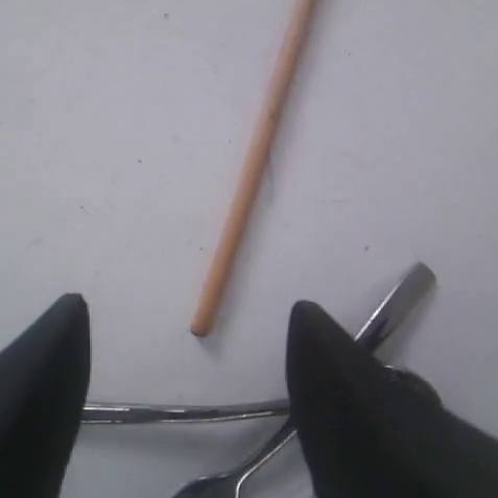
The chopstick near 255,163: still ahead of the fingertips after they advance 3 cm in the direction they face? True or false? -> True
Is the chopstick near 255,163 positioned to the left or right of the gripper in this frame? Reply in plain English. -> The chopstick near 255,163 lies to the gripper's right.
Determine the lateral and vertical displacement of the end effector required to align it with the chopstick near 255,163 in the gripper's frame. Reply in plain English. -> It's 2.2 cm to the right and 2.7 cm up in the gripper's frame.
